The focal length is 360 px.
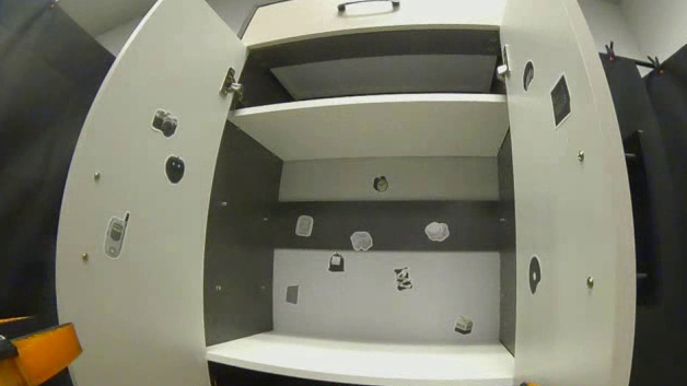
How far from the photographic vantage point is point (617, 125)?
0.171 metres

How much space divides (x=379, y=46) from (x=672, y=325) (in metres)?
1.148

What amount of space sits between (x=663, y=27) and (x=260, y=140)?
7.509 ft

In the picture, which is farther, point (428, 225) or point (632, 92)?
point (632, 92)

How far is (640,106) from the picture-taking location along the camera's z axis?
86.4 centimetres

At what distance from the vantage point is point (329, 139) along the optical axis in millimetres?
686

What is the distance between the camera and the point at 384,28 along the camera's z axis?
56.7cm

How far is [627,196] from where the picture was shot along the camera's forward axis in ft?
0.507

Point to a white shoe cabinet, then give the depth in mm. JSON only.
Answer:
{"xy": [373, 125], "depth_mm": 611}

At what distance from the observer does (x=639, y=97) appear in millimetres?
877

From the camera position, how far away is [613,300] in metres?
0.143

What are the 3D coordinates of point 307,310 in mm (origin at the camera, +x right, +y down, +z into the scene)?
(-87, 283, 723)

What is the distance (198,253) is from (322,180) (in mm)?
362

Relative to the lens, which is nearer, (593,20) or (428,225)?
(428,225)

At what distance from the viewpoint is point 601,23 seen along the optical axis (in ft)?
5.227

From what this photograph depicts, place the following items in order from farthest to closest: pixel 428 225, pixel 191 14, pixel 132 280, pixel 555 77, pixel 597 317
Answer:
pixel 428 225 → pixel 191 14 → pixel 132 280 → pixel 555 77 → pixel 597 317

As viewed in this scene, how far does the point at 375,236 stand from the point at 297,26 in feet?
1.685

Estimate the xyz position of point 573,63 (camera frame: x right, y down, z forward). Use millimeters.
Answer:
(166, -120, 209)
